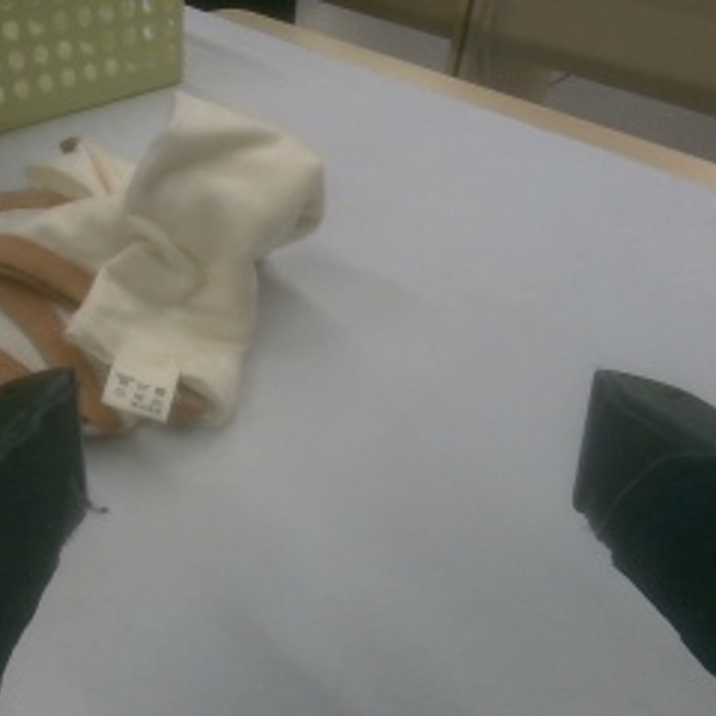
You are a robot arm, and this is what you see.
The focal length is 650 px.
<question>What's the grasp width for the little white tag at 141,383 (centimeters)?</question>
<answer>about 2.0 cm</answer>
